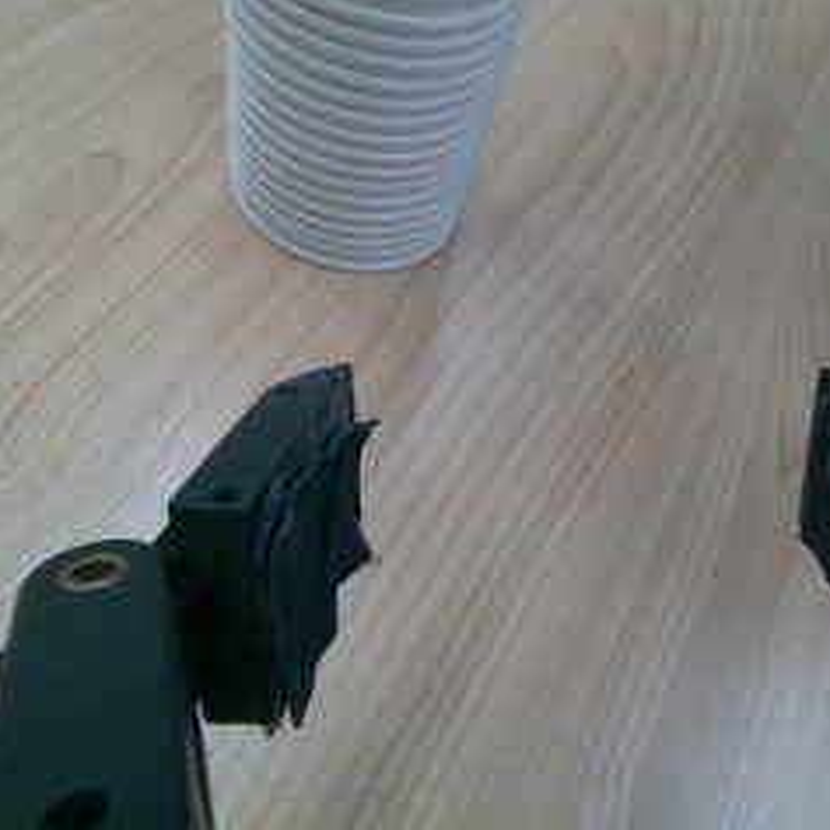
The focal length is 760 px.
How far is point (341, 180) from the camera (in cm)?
19.6
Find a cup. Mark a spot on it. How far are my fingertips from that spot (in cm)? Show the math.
Where the fingertips would meet: pixel (576, 453), depth ≈ 11.2 cm
Cup: pixel (365, 68), depth ≈ 16.9 cm
Forward = object depth − fingertip depth = 16.9 − 11.2 = 5.7 cm
Right of the fingertips ≈ -4.1 cm
Down from the fingertips ≈ -8.3 cm
Straight-line distance = √(forward² + right² + down²) = √(5.7² + (-4.1)² + (-8.3)²) = 10.9 cm
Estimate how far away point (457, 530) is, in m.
0.193
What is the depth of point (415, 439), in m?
0.203
